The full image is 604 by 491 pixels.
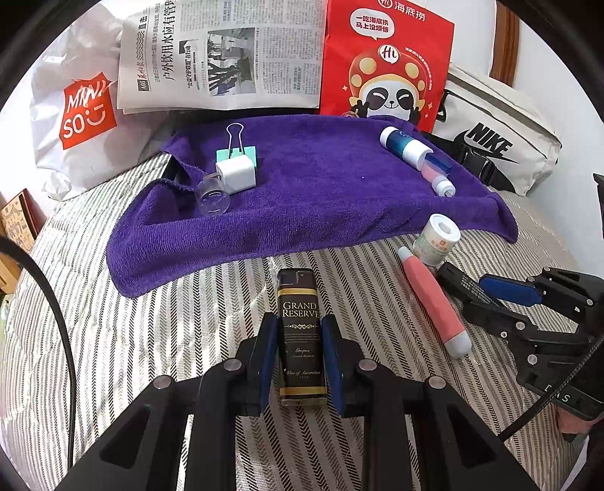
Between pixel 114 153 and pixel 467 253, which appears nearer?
pixel 467 253

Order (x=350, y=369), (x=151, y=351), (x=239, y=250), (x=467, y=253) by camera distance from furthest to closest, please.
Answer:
(x=467, y=253)
(x=239, y=250)
(x=151, y=351)
(x=350, y=369)

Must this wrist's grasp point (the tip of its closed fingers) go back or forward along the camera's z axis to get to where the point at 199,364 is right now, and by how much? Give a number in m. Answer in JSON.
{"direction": "back", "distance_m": 0.022}

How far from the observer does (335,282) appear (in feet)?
0.482

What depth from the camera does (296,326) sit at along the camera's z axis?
0.118 metres

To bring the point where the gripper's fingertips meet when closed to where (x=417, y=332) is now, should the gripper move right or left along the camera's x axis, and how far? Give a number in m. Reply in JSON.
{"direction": "right", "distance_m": 0.074}

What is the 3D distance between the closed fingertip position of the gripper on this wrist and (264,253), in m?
0.051

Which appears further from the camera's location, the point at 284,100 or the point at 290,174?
the point at 284,100

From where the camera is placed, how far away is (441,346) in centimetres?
11.9

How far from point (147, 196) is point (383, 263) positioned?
178 mm

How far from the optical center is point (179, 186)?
0.532 feet

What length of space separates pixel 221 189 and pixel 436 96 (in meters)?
0.398

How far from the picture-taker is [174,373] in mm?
103

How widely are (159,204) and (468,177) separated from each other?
1.044 ft

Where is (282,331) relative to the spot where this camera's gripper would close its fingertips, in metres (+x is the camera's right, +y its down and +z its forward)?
(-0.008, 0.002, -0.013)

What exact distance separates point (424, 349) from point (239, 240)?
0.131 meters

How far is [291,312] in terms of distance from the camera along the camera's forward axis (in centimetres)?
12.3

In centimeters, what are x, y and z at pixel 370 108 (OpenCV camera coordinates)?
(11.0, -23.3, 28.5)

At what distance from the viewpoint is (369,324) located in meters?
0.129

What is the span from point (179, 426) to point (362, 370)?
6.8 cm

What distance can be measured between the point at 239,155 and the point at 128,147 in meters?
0.166

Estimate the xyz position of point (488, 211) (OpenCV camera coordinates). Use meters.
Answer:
(0.198, -0.052, 0.178)

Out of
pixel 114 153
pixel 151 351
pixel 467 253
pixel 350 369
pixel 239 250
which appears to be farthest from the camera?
pixel 114 153

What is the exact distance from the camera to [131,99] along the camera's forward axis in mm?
132

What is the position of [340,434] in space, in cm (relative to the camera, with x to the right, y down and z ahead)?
(2.1, 8.4, 8.9)

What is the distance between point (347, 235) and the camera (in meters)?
0.156
